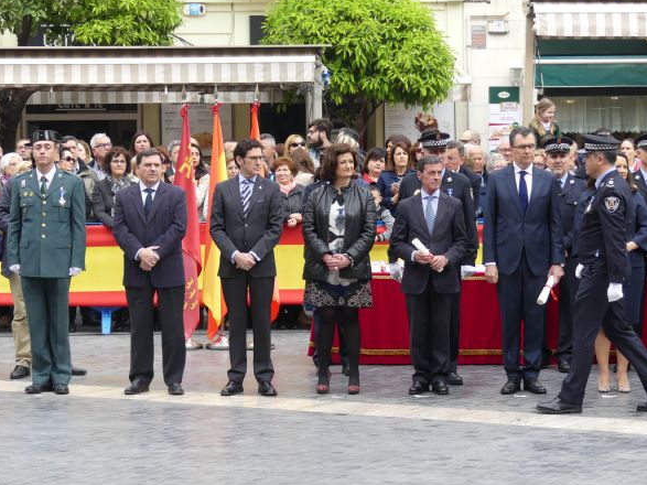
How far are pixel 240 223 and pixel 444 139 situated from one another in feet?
6.37

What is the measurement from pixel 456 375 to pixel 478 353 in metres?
1.00

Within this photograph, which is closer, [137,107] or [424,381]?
[424,381]

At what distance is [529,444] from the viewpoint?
1000 centimetres

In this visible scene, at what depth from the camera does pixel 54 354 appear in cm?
1251

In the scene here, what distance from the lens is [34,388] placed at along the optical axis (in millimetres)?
12418

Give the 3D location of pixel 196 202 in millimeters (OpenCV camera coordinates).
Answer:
(-1302, -413, 15705)

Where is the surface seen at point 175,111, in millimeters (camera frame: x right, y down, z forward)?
(-2611, -2309, 27026)

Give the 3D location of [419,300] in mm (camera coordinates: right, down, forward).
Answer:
(776, 468, 12378)

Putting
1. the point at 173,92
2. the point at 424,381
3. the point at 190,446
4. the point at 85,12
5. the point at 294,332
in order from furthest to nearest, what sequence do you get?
1. the point at 85,12
2. the point at 173,92
3. the point at 294,332
4. the point at 424,381
5. the point at 190,446

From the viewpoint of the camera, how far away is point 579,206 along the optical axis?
1189cm

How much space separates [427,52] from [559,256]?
12.9 meters

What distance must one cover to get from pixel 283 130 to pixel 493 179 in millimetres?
14380

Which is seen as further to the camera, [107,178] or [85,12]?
[85,12]

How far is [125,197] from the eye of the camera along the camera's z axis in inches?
489

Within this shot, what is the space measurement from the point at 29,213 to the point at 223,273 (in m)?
1.69

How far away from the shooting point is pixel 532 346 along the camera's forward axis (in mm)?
12218

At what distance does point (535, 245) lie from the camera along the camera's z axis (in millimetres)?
12253

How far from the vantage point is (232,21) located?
1098 inches

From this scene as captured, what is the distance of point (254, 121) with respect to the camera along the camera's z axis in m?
16.0

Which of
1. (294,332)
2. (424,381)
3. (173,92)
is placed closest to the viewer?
(424,381)

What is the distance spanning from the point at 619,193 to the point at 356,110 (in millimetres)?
14914

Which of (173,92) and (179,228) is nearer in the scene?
(179,228)
